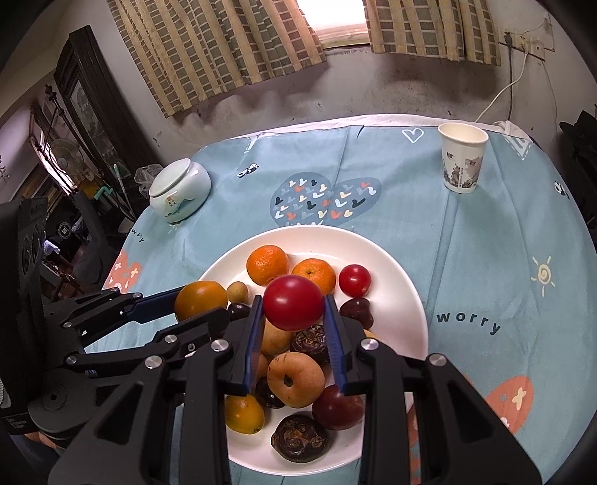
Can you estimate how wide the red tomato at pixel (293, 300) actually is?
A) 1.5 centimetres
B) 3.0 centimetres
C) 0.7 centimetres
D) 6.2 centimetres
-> B
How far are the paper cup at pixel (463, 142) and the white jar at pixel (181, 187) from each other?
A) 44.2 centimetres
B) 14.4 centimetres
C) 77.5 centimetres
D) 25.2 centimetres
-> A
